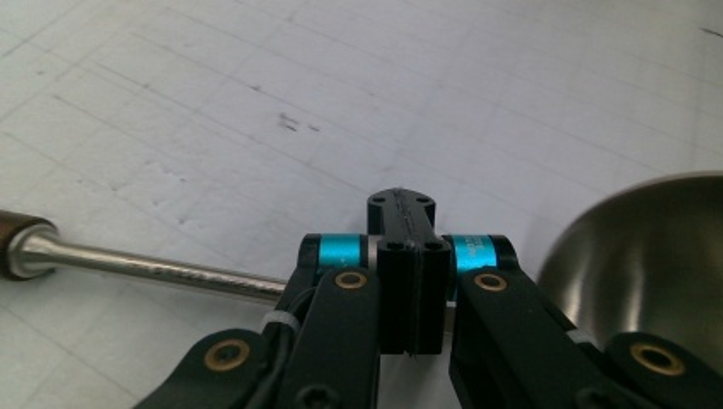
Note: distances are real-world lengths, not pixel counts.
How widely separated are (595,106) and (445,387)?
12.0cm

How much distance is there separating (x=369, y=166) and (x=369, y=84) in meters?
0.038

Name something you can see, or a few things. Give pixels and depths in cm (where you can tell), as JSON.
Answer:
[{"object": "bowl", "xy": [648, 256]}, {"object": "shaft", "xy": [156, 266], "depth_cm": 10.0}]

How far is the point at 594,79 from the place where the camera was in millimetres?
150

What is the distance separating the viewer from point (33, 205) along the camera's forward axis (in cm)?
11.1

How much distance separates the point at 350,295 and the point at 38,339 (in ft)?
0.287

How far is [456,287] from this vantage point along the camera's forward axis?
0.252ft

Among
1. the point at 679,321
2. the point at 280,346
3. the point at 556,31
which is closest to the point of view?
the point at 280,346

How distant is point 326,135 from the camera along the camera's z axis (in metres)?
0.129

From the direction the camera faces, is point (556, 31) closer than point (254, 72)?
No

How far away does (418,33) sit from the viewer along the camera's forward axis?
0.157 metres

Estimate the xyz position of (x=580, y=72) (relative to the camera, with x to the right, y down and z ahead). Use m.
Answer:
(0.090, -0.055, 0.151)

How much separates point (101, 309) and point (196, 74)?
88 mm

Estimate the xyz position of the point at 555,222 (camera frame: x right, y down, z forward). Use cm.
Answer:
(6.2, 0.6, 11.8)

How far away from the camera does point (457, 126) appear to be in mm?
134

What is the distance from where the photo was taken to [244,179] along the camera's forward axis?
0.391 ft

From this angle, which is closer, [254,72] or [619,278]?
[619,278]

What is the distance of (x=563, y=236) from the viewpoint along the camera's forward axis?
10.5 centimetres
